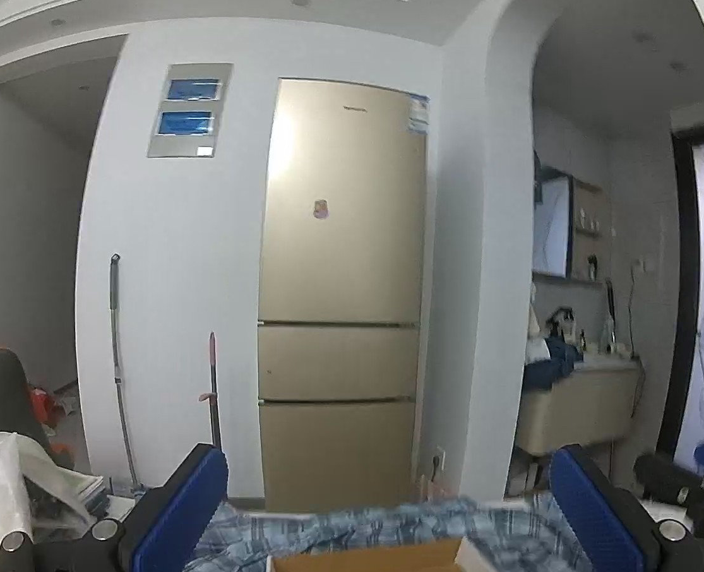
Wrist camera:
Question: what depth is the point at (x=421, y=454) at
In m, please. Just the number.
Answer: 1.77

Question: Next, the distance between the point at (x=431, y=305) and the point at (x=401, y=488). In m, please. Just the number.
Answer: 0.86

Question: Is the camera closer to the point at (x=575, y=181) than to the point at (x=205, y=136)? Answer yes or no.
Answer: No

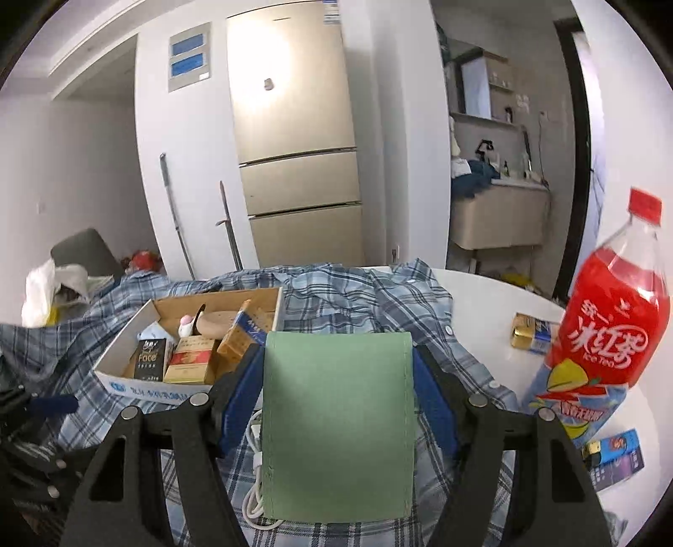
Question: what depth is the point at (x=177, y=258) at
In m, please. Just the number.
Answer: 1.68

Question: Next, the distance between the point at (x=253, y=179) and the point at (x=450, y=390). In m, please. Just the number.
Answer: 1.16

Question: Is the camera closer to the point at (x=267, y=351) than to the point at (x=253, y=179)? Answer yes or no.
Answer: Yes

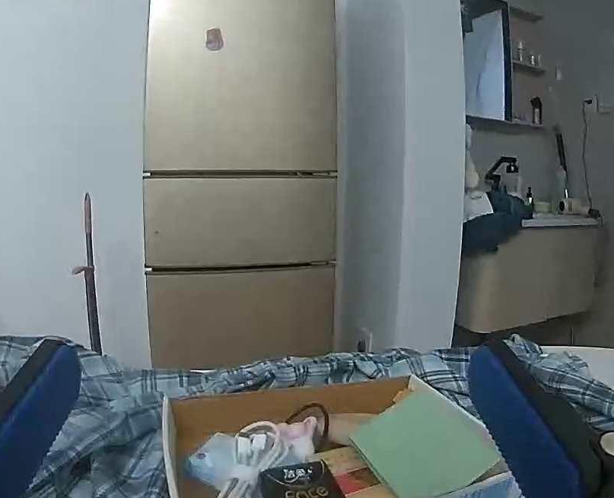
Question: what depth is the point at (x=540, y=457) at
In m, please. Just the number.
Answer: 0.08

Question: Next, the distance between the point at (x=502, y=246) and the point at (x=221, y=350). In m, please. Just the number.
Answer: 1.00

Question: Is the camera closer to the point at (x=603, y=307) than to the point at (x=222, y=412)? Answer yes or no.
Answer: No

